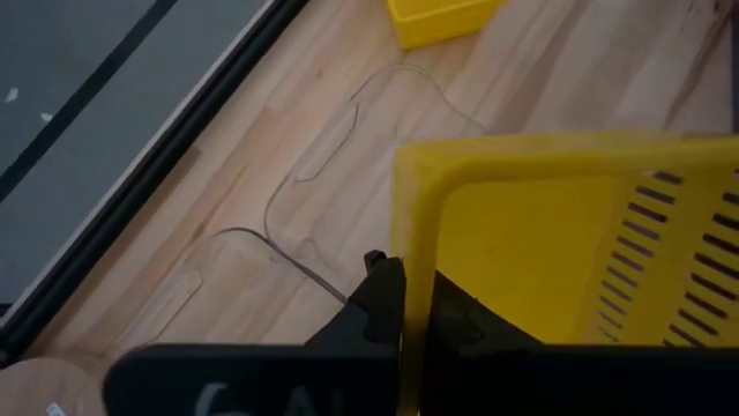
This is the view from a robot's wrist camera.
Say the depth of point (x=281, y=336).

About 13.1 inches

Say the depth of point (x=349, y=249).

About 13.7 inches

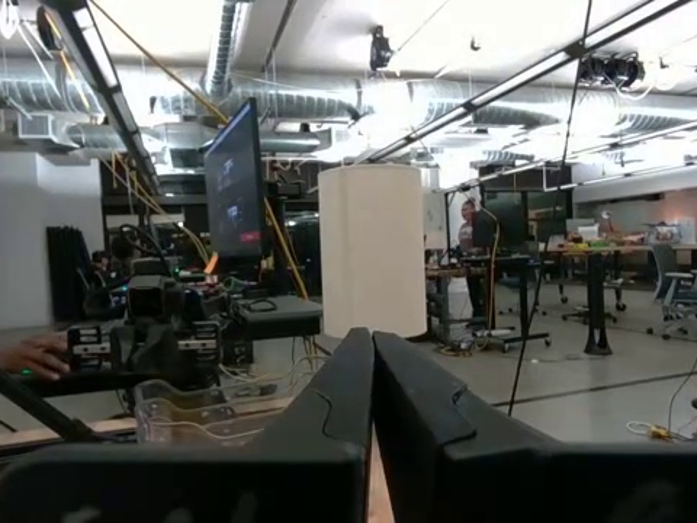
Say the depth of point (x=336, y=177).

About 26.0 inches

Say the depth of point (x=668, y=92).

About 215.1 inches

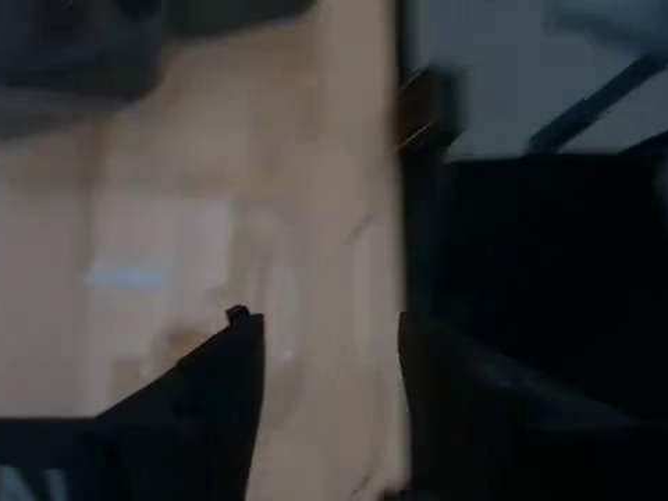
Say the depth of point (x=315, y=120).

About 12.7 inches

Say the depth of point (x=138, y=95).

About 11.2 inches

